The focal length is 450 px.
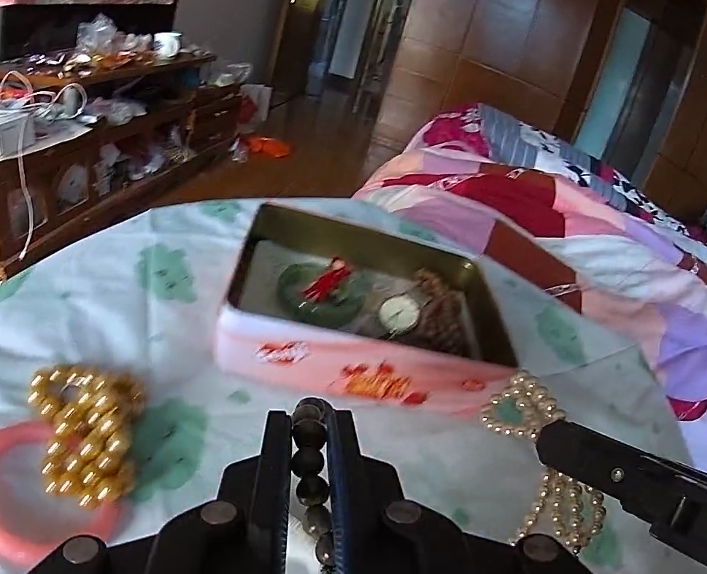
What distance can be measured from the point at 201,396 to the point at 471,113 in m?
1.80

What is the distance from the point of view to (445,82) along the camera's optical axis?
282.6 centimetres

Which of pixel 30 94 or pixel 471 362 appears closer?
pixel 471 362

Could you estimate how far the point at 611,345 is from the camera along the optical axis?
1.334ft

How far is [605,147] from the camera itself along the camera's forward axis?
131.08 inches

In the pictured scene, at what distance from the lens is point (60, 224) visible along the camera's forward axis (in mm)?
1110

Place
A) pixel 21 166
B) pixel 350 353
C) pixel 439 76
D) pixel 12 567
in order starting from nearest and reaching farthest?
pixel 12 567, pixel 350 353, pixel 21 166, pixel 439 76

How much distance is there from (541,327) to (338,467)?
367 mm

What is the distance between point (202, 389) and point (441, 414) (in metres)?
0.16

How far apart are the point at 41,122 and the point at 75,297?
1.04m

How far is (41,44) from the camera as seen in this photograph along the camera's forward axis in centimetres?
103.5

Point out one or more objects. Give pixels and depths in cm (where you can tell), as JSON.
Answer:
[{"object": "dark bead bracelet", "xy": [306, 467]}, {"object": "open pink tin", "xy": [336, 364], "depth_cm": 26.4}, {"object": "pink bangle", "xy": [9, 498]}]

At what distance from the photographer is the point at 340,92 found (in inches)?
175.53

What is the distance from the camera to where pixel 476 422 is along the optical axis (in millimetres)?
294

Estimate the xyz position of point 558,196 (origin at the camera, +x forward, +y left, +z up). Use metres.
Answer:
(0.882, -0.443, 0.196)

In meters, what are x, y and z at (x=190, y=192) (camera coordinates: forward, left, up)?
(1.710, 0.651, 0.388)

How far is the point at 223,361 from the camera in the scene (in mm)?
263
